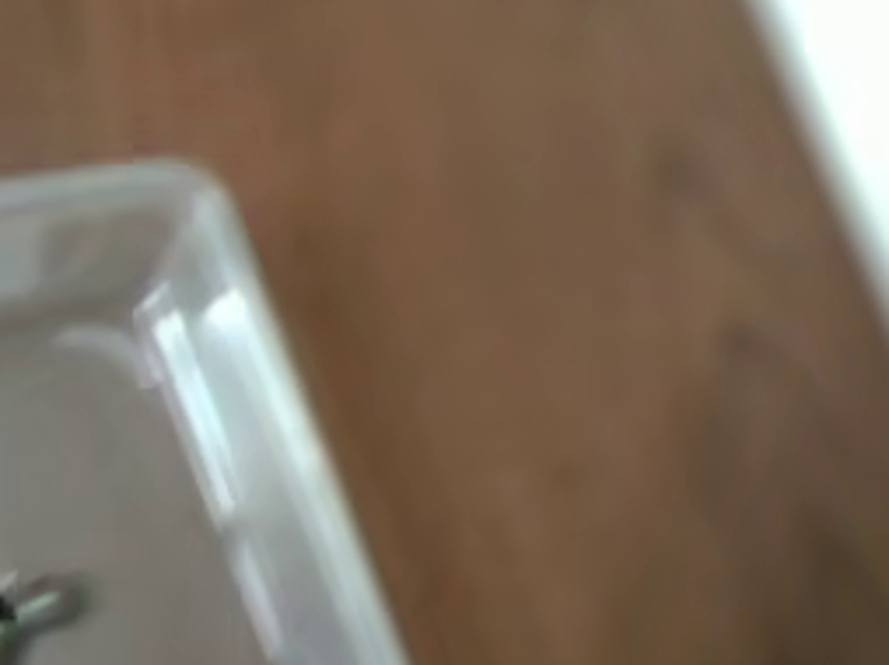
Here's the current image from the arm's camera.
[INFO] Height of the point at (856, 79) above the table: 4 inches
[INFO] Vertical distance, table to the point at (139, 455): 0 inches
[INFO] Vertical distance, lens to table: 18 inches
